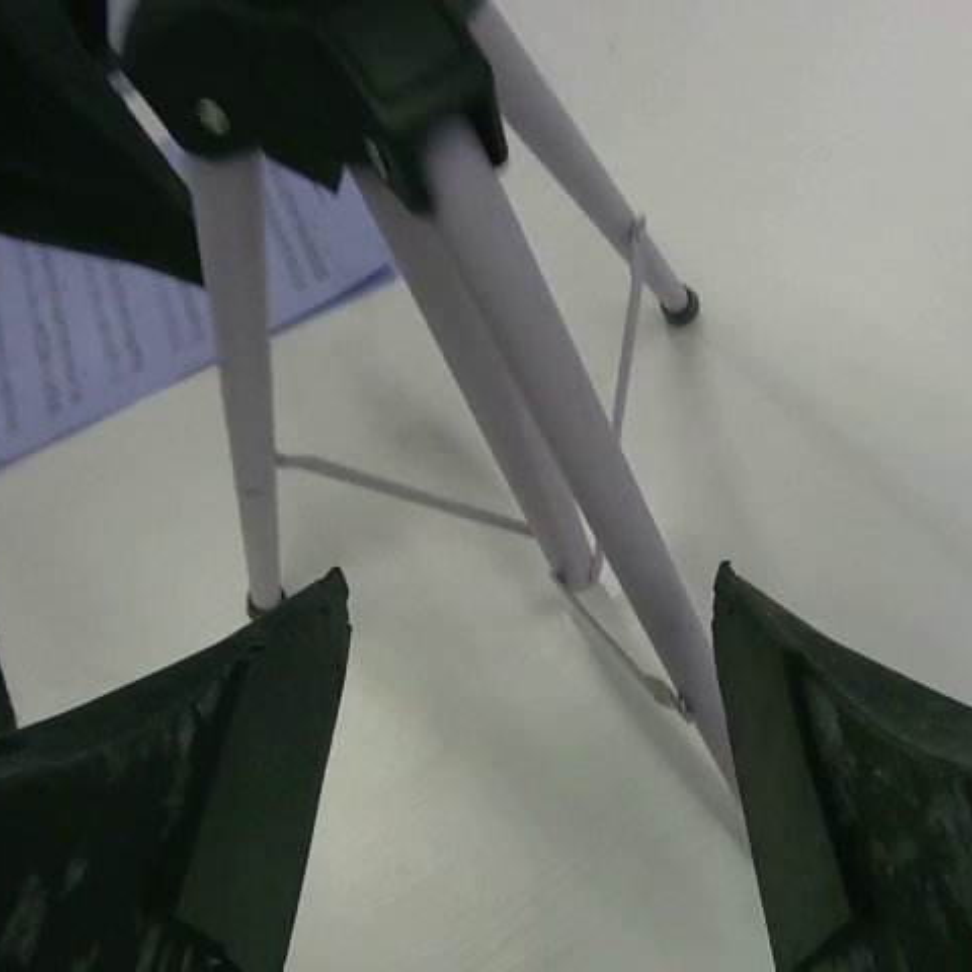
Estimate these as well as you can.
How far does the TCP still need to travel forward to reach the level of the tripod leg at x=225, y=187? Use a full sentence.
The approach-axis offset between the TCP and the tripod leg at x=225, y=187 is 2.6 inches.
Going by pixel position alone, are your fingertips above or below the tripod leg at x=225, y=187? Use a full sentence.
The fingertips appear below the tripod leg at x=225, y=187 in the image.
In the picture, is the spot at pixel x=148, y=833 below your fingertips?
Yes.
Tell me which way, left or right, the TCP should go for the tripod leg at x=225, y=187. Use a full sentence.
In the photo, the tripod leg at x=225, y=187 is found to the left of the gripper.
